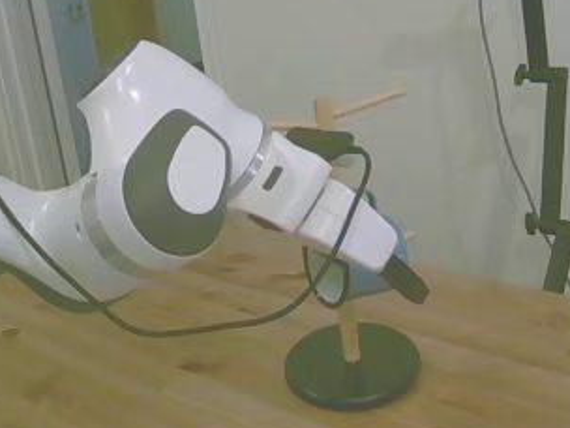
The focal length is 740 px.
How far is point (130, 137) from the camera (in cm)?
52.2
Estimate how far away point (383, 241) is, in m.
0.577
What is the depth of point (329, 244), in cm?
56.3
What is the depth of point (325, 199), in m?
0.570
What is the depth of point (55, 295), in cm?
57.0
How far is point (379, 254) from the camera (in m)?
0.576
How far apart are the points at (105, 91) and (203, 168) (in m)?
0.093
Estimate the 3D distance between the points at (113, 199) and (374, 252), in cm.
20.8
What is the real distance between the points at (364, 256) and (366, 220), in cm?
2.8
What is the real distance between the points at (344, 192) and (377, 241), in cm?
4.7
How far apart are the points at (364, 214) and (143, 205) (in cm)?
17.9
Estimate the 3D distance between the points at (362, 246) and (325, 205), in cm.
4.3
